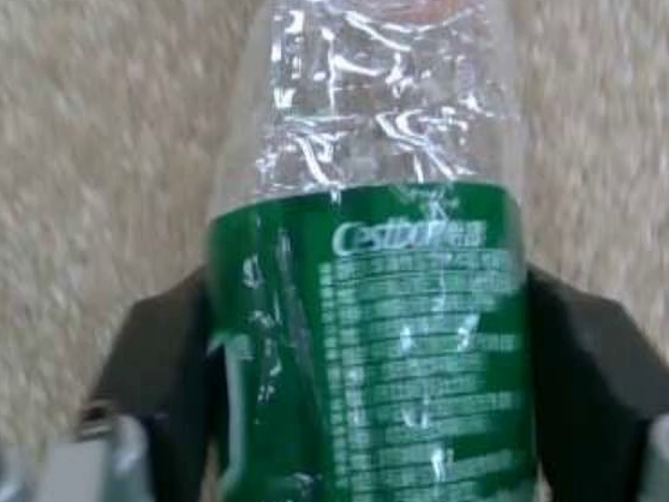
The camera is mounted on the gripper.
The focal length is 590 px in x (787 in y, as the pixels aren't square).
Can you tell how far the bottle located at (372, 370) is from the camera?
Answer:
Depth: 9.7 cm.
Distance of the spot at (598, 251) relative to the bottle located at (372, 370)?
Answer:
Close to 11.6 cm.
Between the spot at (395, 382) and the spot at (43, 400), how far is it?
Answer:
My estimate is 12.1 cm.
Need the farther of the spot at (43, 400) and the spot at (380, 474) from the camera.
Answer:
The farther one is the spot at (43, 400).
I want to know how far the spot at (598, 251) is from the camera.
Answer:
18.4 cm, roughly.
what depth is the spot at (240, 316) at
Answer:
Roughly 10.5 cm.
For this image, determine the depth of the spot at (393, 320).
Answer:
About 9.8 cm.
